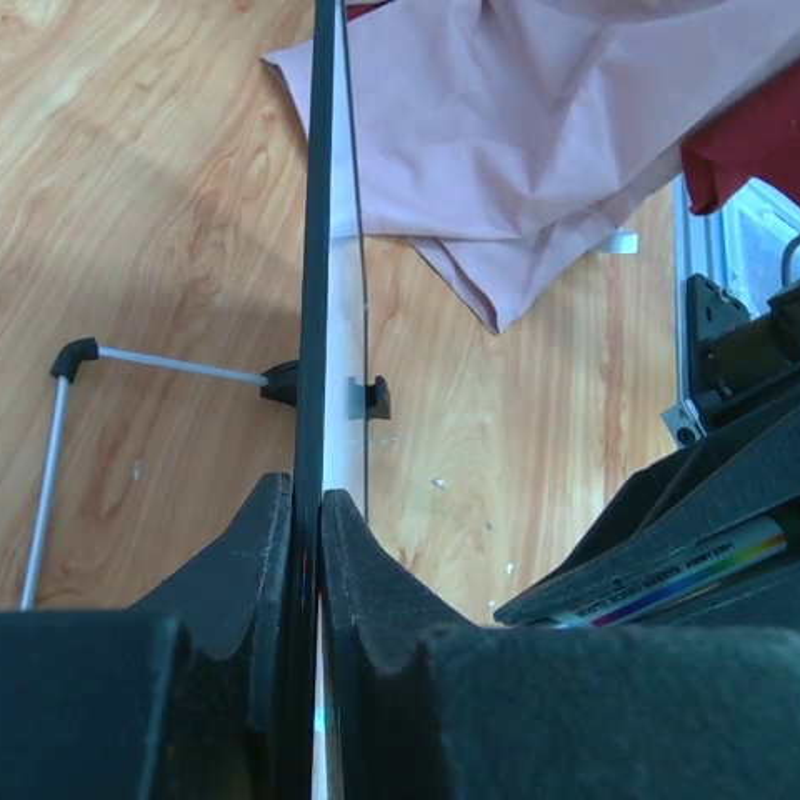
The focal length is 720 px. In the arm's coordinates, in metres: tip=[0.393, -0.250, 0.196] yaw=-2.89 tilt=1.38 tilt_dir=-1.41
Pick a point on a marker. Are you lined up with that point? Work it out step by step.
Marker: pixel (749, 542)
Where the gripper would land if it went straight down: (124, 637)
Offset right in the image ≈ 0.105 m
Offset up in the image ≈ -0.001 m
Image right, in the arm's axes = (cos(yaw), sin(yaw)) = (cos(-2.89), sin(-2.89)) = (-0.969, -0.249)
Image up, in the arm's axes = (-sin(yaw), cos(yaw)) = (0.249, -0.969)
Move = offset right * image right + offset up * image up = 0.105 * (-0.969, -0.249) + (-0.001) * (0.249, -0.969) = (-0.102, -0.025) m
Target = tip + move = (0.393, -0.250) + (-0.102, -0.025) = (0.291, -0.275) m
Distance to move = sqrt((-0.102)^2 + (-0.025)^2) = 0.105 m
Lined up (within 0.02 m)? 0.105 >= 0.02, so no
